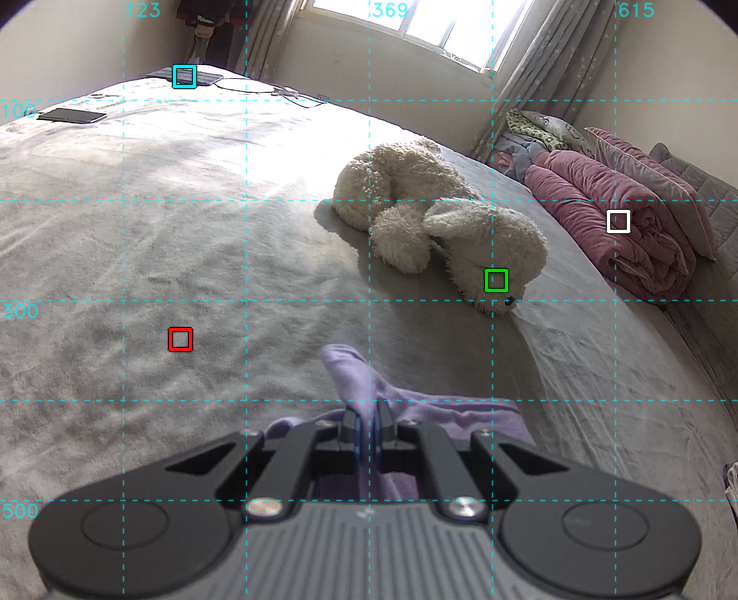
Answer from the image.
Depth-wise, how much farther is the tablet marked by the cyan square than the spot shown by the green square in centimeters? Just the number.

45.6

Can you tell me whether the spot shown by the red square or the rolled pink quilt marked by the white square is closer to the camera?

spot shown by the red square

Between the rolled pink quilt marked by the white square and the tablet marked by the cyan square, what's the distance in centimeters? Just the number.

144.3

